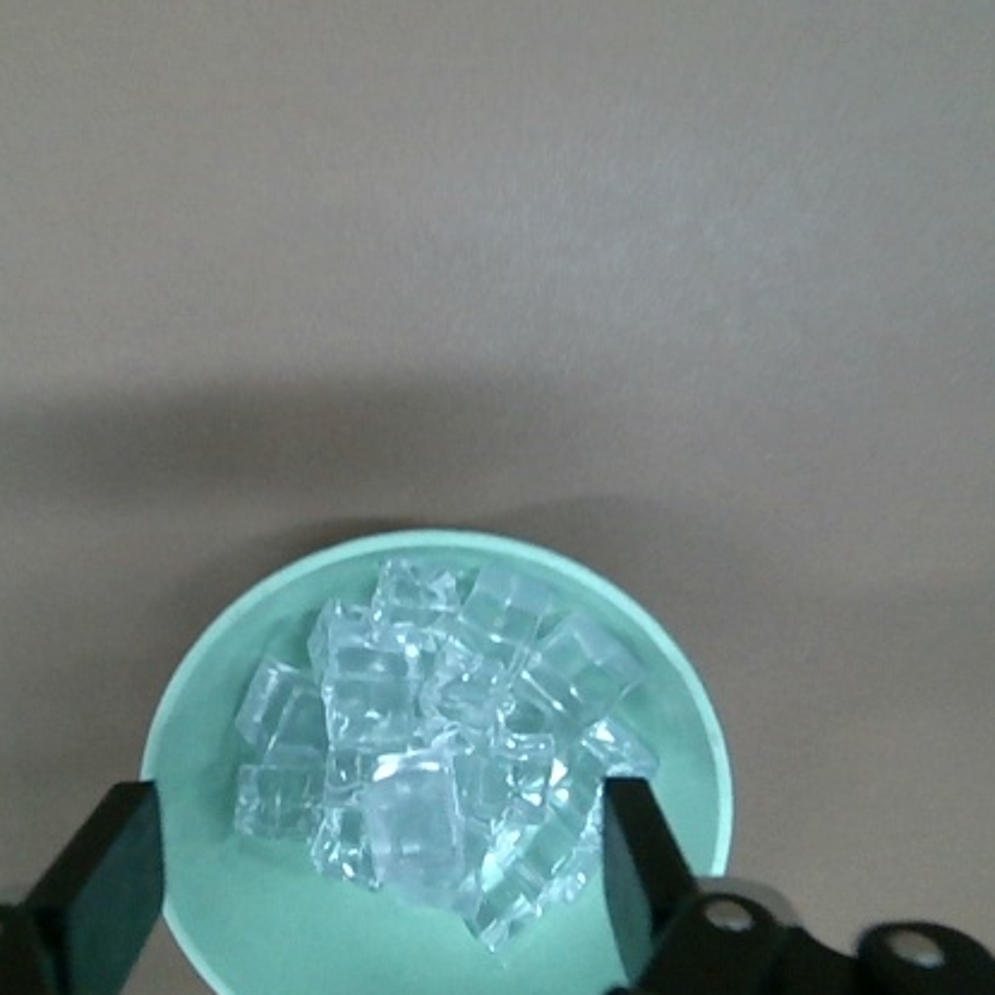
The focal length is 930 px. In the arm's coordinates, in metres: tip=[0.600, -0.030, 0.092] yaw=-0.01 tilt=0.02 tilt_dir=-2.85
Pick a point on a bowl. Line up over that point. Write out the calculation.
Bowl: at (389, 974)
Going straight down, the gripper lands at: (402, 678)
Offset right in the picture ≈ -0.004 m
Offset up in the picture ≈ -0.080 m
Picture right, in the arm's axes = (cos(yaw), sin(yaw)) = (cos(-0.01), sin(-0.01)) = (1.000, -0.010)
Picture up, in the arm's axes = (-sin(yaw), cos(yaw)) = (0.010, 1.000)
Move = offset right * picture right + offset up * picture up = -0.004 * (1.000, -0.010) + (-0.080) * (0.010, 1.000) = (-0.005, -0.080) m
Target = tip + move = (0.600, -0.030) + (-0.005, -0.080) = (0.595, -0.110) m
Distance to move = sqrt((-0.005)^2 + (-0.080)^2) = 0.080 m
Lined up to begin with (within 0.02 m)? 0.080 >= 0.02, so no
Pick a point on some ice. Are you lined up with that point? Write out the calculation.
Ice: at (439, 770)
Going straight down, the gripper lands at: (402, 678)
Offset right in the picture ≈ 0.009 m
Offset up in the picture ≈ -0.027 m
Picture right, in the arm's axes = (cos(yaw), sin(yaw)) = (cos(-0.01), sin(-0.01)) = (1.000, -0.010)
Picture up, in the arm's axes = (-sin(yaw), cos(yaw)) = (0.010, 1.000)
Move = offset right * picture right + offset up * picture up = 0.009 * (1.000, -0.010) + (-0.027) * (0.010, 1.000) = (0.009, -0.027) m
Target = tip + move = (0.600, -0.030) + (0.009, -0.027) = (0.609, -0.057) m
Distance to move = sqrt(0.009^2 + (-0.027)^2) = 0.028 m
Lined up (within 0.02 m)? 0.028 >= 0.02, so no
